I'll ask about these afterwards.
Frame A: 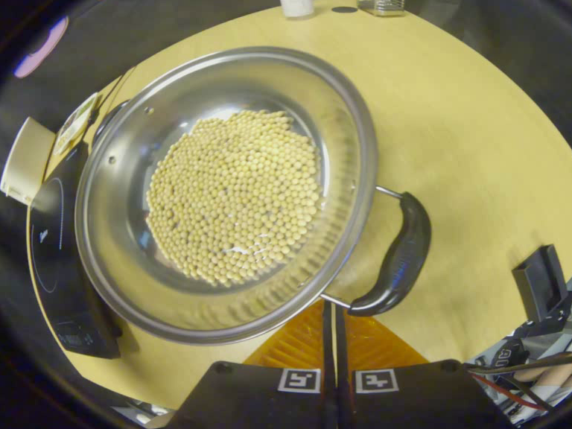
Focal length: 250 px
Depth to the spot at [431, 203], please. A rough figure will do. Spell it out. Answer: one hundred eighty-three millimetres
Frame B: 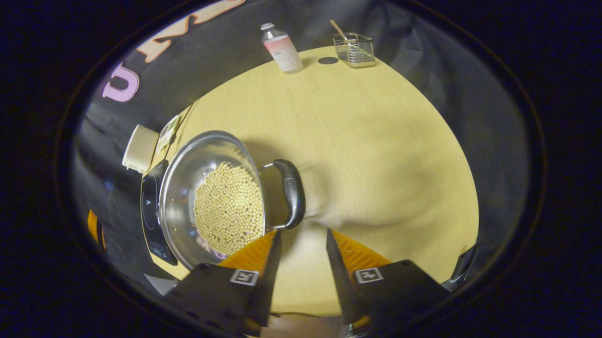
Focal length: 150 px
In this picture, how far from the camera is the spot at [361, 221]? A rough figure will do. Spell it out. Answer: one hundred eighty-six millimetres
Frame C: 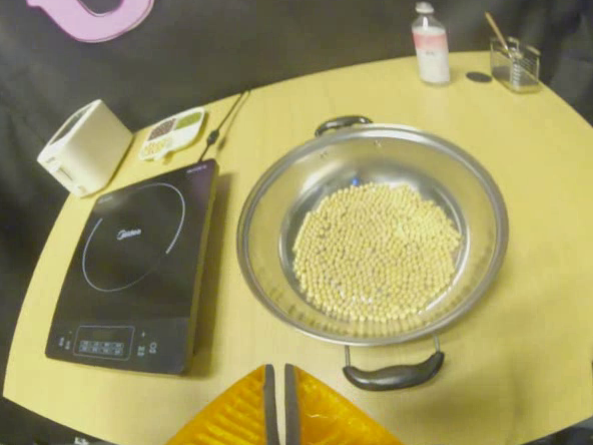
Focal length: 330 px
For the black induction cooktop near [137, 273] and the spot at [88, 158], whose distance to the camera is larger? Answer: the spot at [88, 158]
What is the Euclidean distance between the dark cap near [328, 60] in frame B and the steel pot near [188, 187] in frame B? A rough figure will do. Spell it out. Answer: five hundred nine millimetres
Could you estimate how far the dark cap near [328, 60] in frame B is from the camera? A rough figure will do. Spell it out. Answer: three hundred two millimetres
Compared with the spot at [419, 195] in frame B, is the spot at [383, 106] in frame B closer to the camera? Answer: no
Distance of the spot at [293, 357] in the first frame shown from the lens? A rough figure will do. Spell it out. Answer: eighty-three millimetres
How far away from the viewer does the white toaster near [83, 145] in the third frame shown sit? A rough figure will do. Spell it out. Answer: five hundred thirty-seven millimetres
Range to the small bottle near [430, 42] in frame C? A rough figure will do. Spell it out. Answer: four hundred forty-three millimetres
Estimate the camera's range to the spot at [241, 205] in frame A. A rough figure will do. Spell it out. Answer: two hundred fourteen millimetres
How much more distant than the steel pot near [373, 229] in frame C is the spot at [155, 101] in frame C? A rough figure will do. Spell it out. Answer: two hundred ninety-four millimetres
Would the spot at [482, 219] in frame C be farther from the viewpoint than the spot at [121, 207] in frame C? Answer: no
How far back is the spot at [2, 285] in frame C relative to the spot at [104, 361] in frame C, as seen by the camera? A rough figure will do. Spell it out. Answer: two hundred thirty-nine millimetres
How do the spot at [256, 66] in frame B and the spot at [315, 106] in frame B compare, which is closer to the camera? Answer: the spot at [315, 106] in frame B
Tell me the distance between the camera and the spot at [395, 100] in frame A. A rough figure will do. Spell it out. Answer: two hundred nineteen millimetres
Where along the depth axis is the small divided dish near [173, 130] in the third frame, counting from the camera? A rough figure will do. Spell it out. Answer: six hundred forty-six millimetres
